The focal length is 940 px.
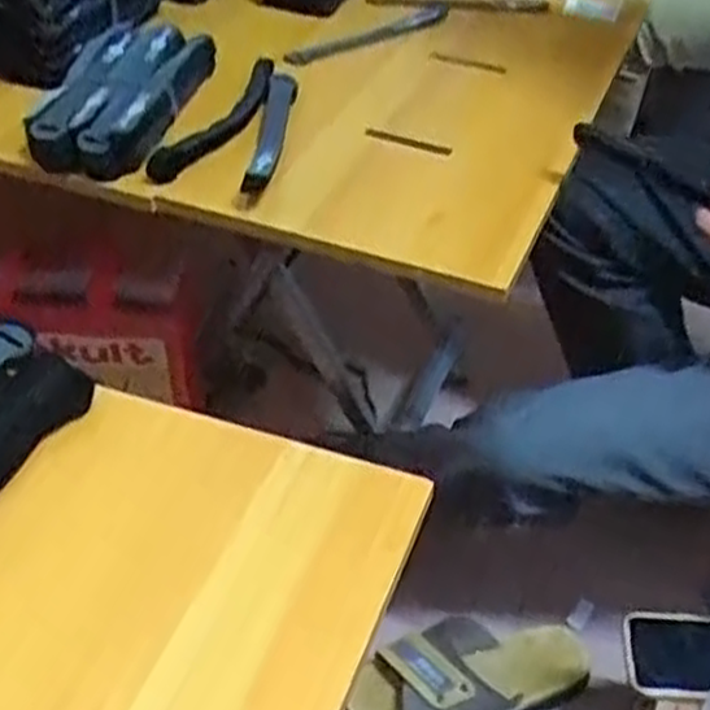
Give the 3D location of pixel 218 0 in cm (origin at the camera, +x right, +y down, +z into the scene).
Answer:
(-14.9, -38.7, 107.0)

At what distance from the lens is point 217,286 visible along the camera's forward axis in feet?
3.456

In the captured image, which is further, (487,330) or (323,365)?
(487,330)

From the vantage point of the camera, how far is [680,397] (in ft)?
2.792

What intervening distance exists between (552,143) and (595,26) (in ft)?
0.585

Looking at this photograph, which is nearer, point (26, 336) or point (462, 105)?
point (26, 336)

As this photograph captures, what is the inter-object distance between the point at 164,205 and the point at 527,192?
0.429 metres

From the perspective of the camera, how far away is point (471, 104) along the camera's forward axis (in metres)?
0.989

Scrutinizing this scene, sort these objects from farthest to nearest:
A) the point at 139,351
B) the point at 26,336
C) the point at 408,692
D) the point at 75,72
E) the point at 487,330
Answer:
the point at 487,330, the point at 139,351, the point at 408,692, the point at 75,72, the point at 26,336

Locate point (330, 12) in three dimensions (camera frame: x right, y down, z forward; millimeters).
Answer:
(-26, -379, 1076)

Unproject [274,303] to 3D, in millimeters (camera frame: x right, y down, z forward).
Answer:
(-89, -57, 1052)

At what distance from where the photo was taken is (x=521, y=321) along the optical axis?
117.1 cm

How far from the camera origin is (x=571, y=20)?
3.480 ft

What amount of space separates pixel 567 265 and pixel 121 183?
0.509 metres

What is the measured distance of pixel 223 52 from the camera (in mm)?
1116

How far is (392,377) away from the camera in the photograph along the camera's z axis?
1303mm

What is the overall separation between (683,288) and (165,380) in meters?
0.581

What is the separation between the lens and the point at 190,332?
3.576 ft

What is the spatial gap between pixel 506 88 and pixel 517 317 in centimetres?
31.2

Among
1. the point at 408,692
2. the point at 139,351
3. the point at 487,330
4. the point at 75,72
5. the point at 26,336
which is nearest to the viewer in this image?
the point at 26,336

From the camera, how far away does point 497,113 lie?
980 mm

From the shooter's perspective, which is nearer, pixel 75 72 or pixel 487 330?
pixel 75 72

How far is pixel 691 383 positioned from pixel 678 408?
0.030 metres
